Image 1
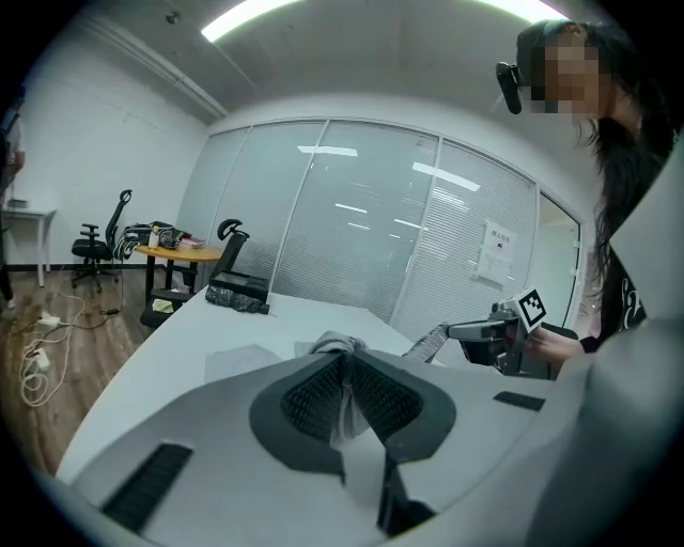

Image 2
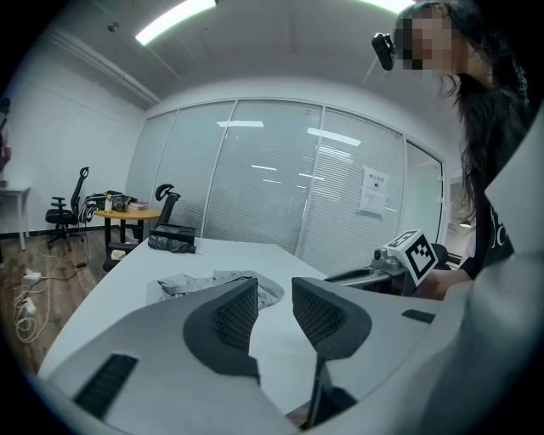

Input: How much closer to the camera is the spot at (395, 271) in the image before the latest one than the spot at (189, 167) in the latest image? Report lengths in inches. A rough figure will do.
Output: 8 in
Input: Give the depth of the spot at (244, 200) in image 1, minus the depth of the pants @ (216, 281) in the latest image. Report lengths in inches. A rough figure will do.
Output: 42 in
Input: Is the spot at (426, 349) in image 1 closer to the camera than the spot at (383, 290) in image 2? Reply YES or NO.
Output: NO
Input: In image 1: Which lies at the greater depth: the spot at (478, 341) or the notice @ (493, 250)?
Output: The notice @ (493, 250)
